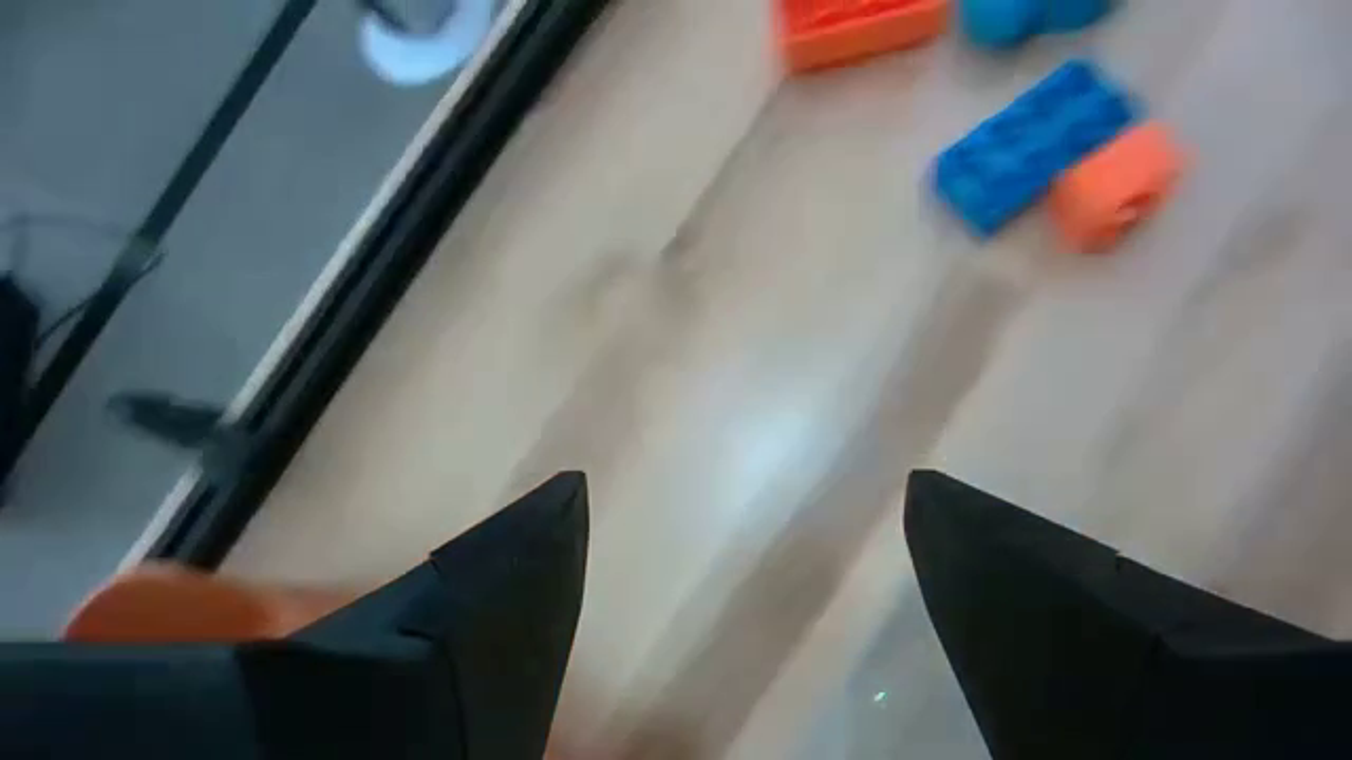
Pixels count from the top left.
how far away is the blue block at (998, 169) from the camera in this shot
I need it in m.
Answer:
Maybe 0.240 m.
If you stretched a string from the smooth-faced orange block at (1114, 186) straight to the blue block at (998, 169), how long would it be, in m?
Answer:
I get 0.037 m.
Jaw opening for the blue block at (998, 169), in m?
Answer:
About 0.029 m, judging by the image.
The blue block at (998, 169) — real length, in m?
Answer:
Around 0.066 m, longest side.
